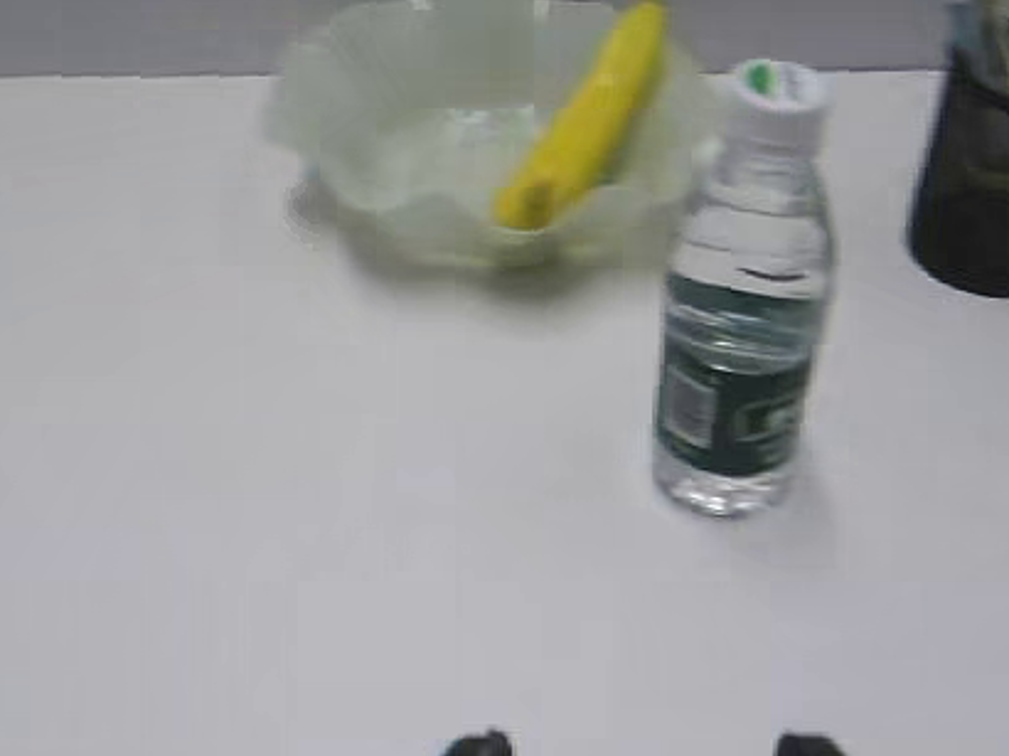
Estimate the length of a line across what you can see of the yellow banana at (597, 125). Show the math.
Real size ≈ 3.0 cm
Edge pixels: (567, 104), (619, 141)
Size in the image = √((619 − 567)² + (141 − 104)²) = 64 px
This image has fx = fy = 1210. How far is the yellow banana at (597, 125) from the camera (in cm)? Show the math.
Depth = focal length × real size / size in the image = 1210 × 3.0 / 64 = 56.7 cm
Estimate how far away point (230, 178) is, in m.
0.610
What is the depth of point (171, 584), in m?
0.435
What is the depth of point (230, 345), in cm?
52.4
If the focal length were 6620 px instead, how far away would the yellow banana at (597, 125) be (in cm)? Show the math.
Depth = focal length × real size / size in the image = 6620 × 3.0 / 64 = 310.3 cm
